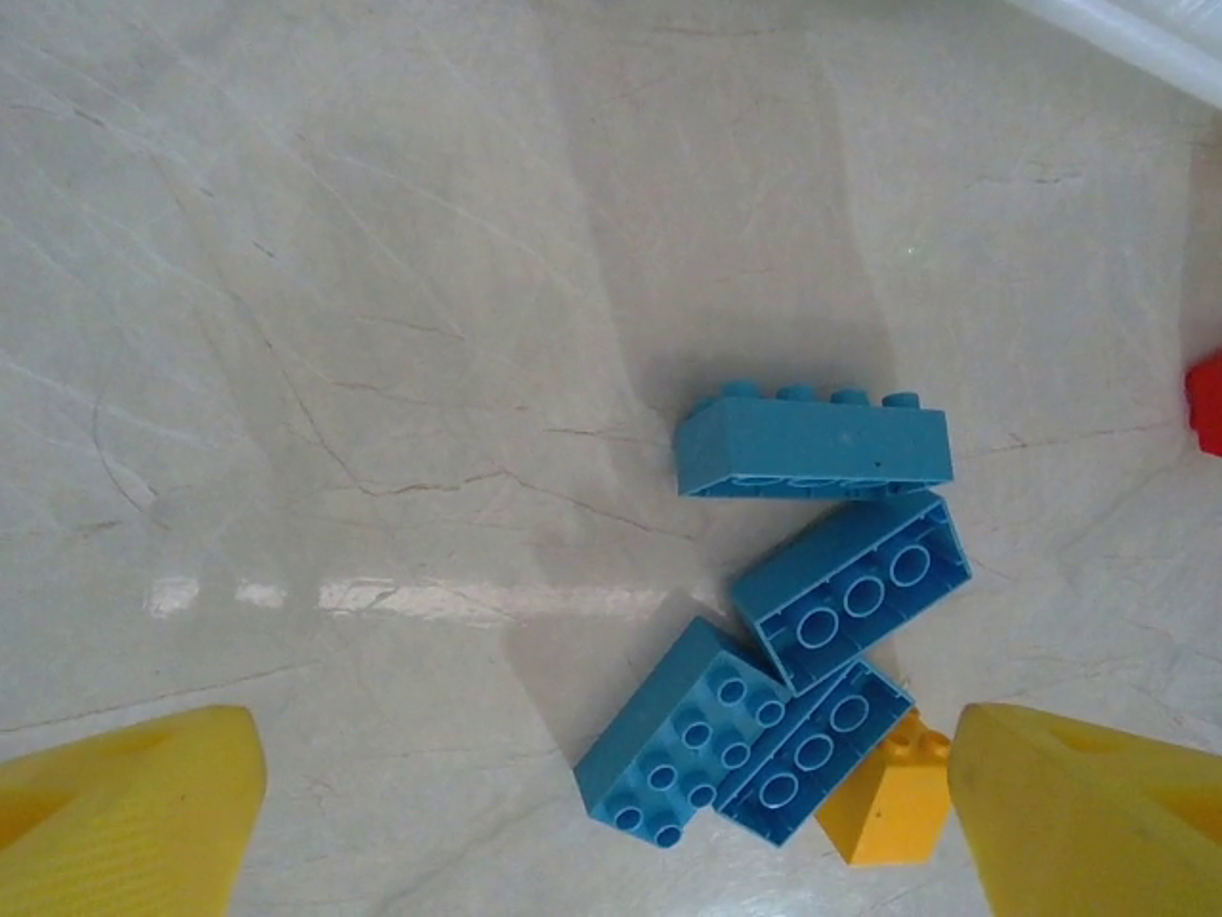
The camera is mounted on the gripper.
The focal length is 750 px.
Would you say the blue brick at (871, 564) is wider than 18 mm? Answer in JSON. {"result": true}
Tell me if the blue lego at (787, 447) is up or down from the orange lego at (884, 816) in this photo. Answer in JSON. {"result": "up"}
To move the blue brick at (871, 564) onto the spot where the blue lego at (787, 447) is, which way and how far in camera left/right, up/down and forward/back? I need it in mm. Count left and up and forward as positive. Answer in JSON. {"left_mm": 34, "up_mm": 33, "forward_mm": -37}
